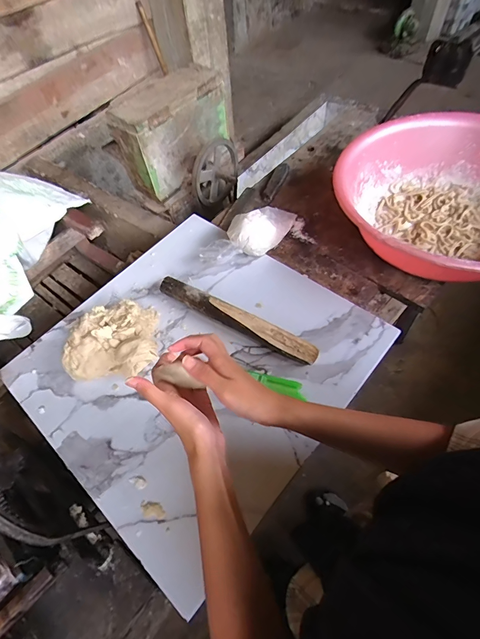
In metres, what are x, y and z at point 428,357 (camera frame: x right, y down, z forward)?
(0.791, 0.160, 1.447)

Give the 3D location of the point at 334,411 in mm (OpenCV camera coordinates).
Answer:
(101, 98, 368)

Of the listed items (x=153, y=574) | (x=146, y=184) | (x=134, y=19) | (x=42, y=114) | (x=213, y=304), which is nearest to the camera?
(x=153, y=574)

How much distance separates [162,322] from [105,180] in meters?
1.374

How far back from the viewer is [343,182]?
641 mm

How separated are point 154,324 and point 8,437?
33.3 centimetres

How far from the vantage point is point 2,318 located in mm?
850

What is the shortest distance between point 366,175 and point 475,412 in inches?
49.64

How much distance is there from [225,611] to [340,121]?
104.5 centimetres

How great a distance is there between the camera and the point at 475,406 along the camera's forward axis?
1.436 meters

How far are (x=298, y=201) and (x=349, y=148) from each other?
15.4cm

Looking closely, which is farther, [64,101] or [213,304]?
[64,101]

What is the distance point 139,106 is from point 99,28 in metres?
0.904

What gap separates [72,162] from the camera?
1532 millimetres

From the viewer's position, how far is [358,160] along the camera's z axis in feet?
2.249

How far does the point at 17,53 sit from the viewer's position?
4.131 feet

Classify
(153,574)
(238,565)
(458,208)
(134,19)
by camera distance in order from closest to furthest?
(238,565) < (153,574) < (458,208) < (134,19)

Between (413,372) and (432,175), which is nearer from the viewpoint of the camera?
(432,175)

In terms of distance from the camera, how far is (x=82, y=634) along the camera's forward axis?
581 mm

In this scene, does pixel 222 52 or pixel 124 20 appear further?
pixel 222 52

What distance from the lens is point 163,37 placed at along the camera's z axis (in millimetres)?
1607

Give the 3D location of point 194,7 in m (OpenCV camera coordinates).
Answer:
(-0.195, -1.353, 1.491)

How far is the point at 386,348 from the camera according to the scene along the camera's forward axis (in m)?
0.554
